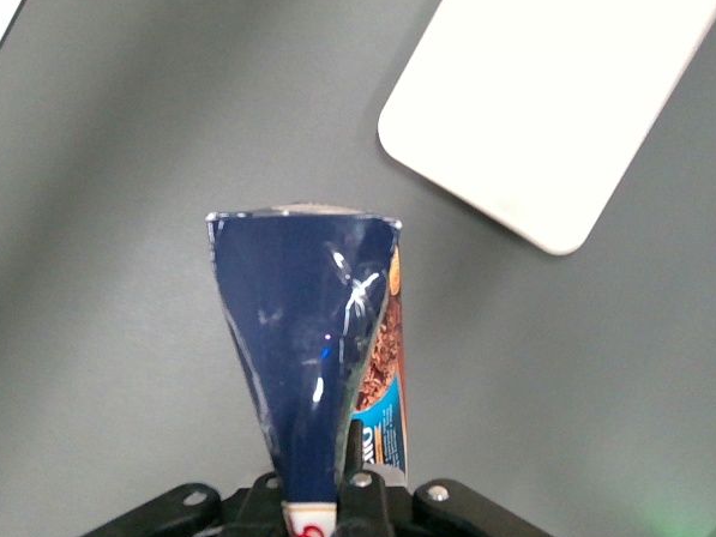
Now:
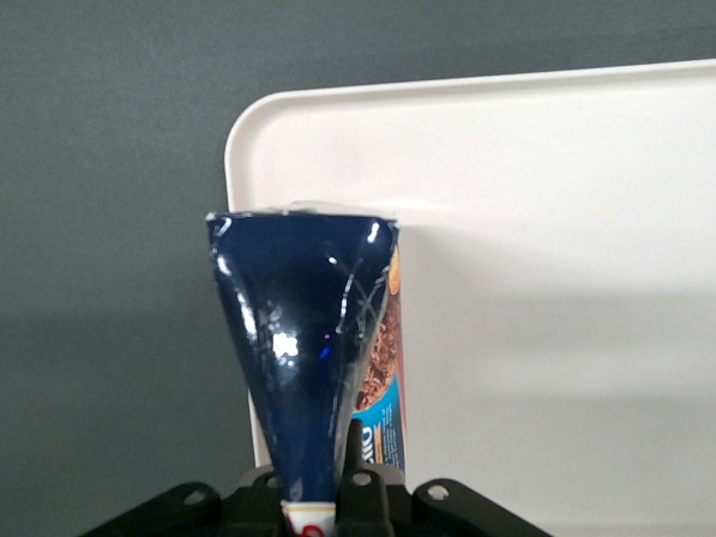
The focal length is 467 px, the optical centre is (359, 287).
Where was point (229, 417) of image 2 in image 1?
hidden
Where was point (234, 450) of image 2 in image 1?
hidden
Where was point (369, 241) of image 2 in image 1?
moved
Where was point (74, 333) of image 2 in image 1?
hidden
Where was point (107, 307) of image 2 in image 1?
hidden
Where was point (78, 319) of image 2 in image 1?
hidden
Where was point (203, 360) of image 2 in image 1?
hidden
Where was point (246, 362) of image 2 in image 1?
on the gripper
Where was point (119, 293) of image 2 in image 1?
hidden
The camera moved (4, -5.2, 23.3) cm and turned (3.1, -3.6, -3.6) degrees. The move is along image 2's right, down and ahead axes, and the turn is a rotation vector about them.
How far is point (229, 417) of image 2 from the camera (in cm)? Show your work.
In image 1: hidden, so can't triangulate
Estimated depth ≈ 26.4 cm
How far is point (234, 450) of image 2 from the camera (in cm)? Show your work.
In image 1: hidden, so can't triangulate
Estimated depth ≈ 26.7 cm
